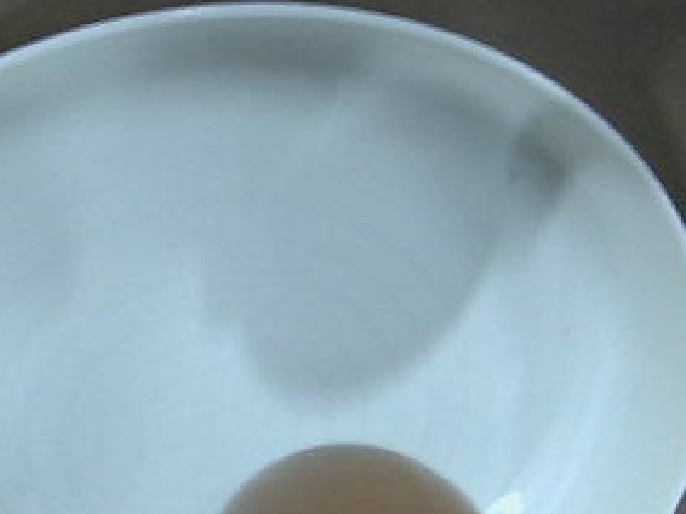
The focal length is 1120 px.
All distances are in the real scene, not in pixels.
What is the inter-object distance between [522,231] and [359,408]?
48 mm

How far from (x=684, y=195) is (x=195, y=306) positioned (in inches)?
3.74

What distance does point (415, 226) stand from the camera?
0.661ft

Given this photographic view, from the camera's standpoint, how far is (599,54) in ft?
0.651

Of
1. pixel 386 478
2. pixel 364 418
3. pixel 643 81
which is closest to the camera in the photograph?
pixel 386 478

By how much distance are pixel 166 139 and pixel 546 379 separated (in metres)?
0.094

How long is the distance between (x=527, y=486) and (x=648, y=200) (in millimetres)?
75

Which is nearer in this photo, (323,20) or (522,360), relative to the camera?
(323,20)

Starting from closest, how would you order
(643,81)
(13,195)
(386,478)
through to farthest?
(386,478)
(13,195)
(643,81)

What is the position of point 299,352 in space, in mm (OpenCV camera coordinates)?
(-8, 18, 211)

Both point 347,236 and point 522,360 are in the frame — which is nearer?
point 347,236

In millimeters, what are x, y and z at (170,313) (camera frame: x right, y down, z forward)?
(-31, 10, 200)

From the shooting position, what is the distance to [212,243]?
0.194 metres

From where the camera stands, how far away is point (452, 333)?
0.711 ft

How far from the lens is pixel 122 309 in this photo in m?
0.197

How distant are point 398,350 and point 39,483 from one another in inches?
2.92

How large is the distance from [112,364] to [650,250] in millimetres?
100

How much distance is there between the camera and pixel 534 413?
0.763ft

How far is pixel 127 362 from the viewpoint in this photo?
20.4cm

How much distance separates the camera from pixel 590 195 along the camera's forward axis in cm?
20.1

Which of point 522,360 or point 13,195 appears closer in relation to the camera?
point 13,195

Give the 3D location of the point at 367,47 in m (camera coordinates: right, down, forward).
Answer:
(0.004, -0.033, 0.177)

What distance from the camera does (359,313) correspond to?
0.210m
